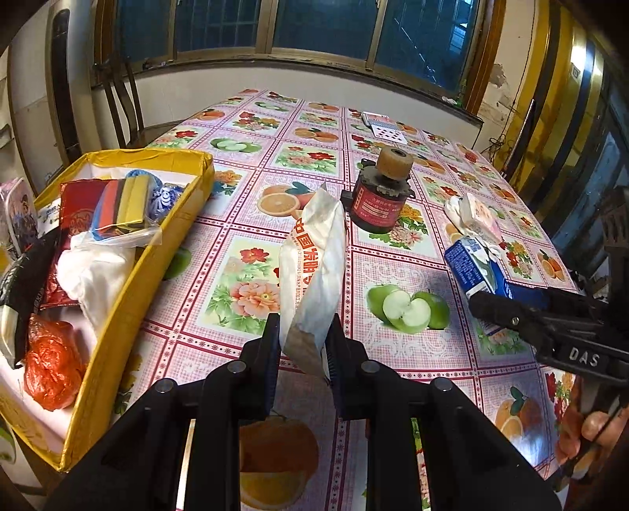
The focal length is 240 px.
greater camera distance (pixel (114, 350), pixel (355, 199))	Pixel (355, 199)
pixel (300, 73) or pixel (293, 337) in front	Pixel (293, 337)
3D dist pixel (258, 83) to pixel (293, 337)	147.9 cm
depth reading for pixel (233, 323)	16.6 cm
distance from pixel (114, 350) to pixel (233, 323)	8.8 cm
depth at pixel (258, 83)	112.1 cm
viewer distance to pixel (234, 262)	20.5 cm
